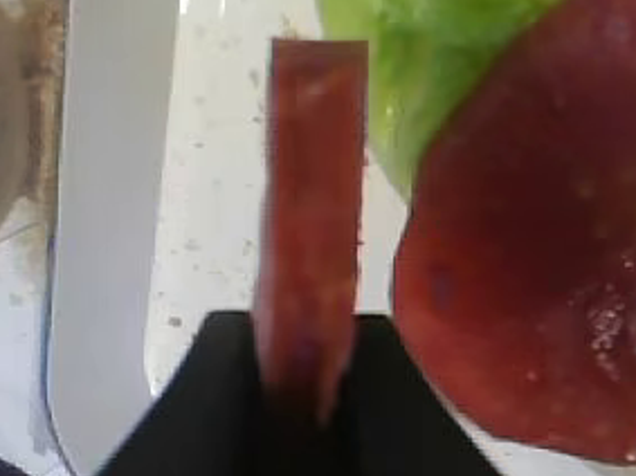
### Ranking point (623, 342) and point (234, 261) by distance from the camera, which comes out farther?
Point (234, 261)

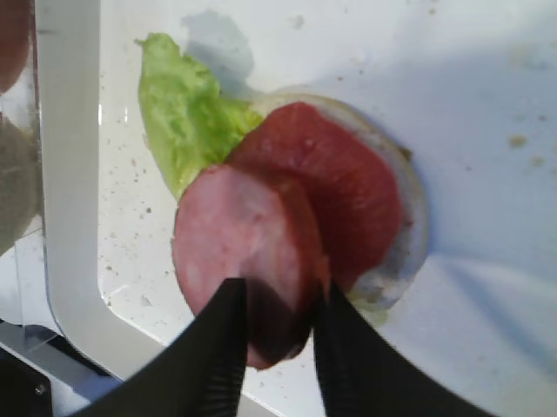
### Ranking point (224, 208) and point (357, 303) by distance from the camera, which comes out farther?
Point (357, 303)

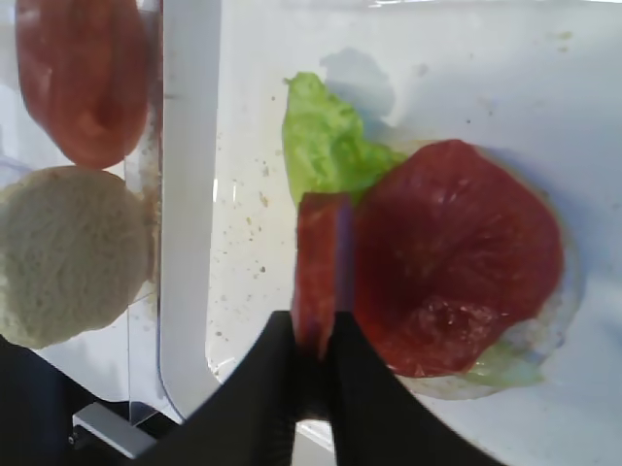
### Ranking point (575, 241) and point (345, 439) by distance from the camera, which comes out farther?
Point (575, 241)

